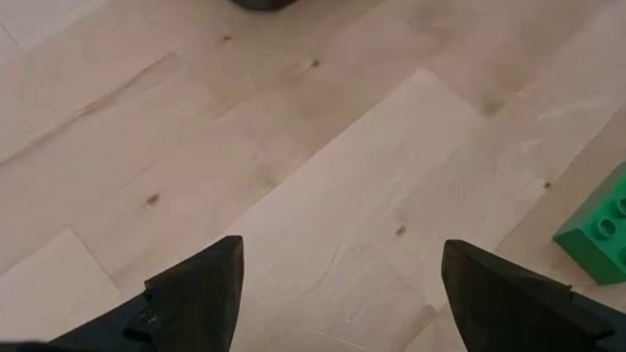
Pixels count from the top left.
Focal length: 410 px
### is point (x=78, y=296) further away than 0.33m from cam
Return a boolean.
false

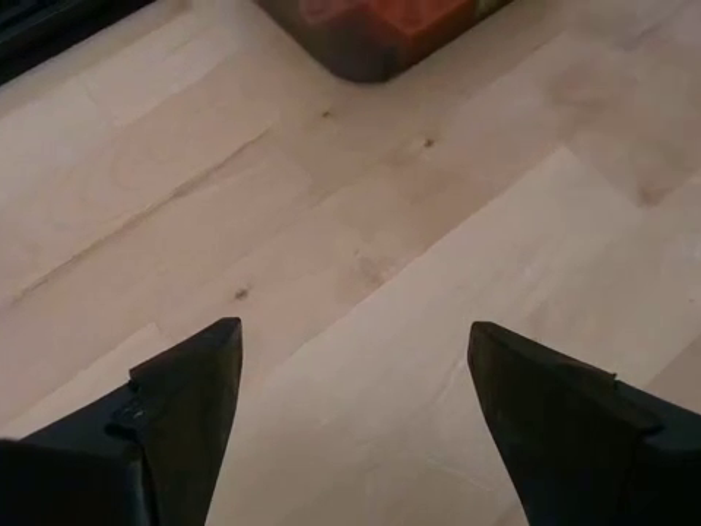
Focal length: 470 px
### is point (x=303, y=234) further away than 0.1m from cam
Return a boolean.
true

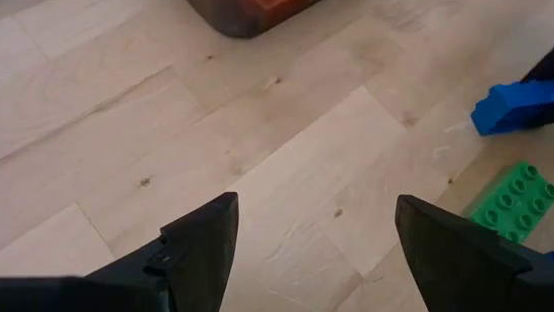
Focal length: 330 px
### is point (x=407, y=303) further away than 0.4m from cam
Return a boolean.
false

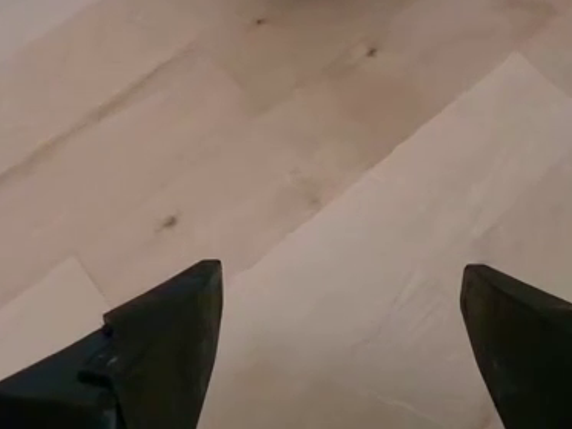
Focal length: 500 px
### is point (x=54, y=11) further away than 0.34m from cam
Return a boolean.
false

